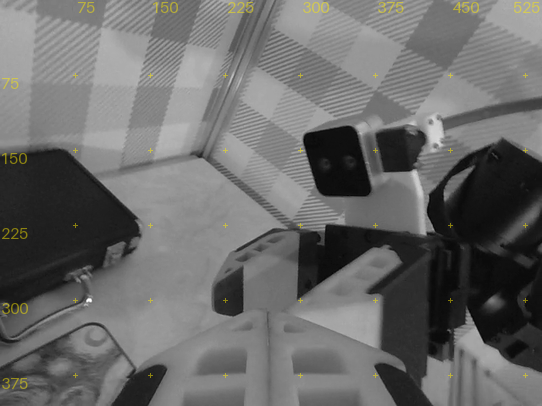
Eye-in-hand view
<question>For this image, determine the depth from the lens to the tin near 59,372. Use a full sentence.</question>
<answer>The tin near 59,372 is at a depth of 0.280 metres.</answer>
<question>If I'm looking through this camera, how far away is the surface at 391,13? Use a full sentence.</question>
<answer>In this image, the depth of the surface at 391,13 is roughly 0.603 metres.</answer>
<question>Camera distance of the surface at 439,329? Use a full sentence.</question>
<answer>From the viewpoint of this photo, the surface at 439,329 is 0.158 metres away.</answer>
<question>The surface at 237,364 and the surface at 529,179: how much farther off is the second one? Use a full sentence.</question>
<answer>How much farther the surface at 529,179 is than the surface at 237,364 from the camera: 0.116 metres.</answer>
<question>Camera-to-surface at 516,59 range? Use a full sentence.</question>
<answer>The camera sees the surface at 516,59 at a depth of 0.533 metres.</answer>
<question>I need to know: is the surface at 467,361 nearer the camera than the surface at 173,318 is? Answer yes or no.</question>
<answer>No.</answer>
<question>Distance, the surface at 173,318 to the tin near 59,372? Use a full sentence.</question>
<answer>The segment joining the surface at 173,318 and the tin near 59,372 has a length of 0.182 metres.</answer>
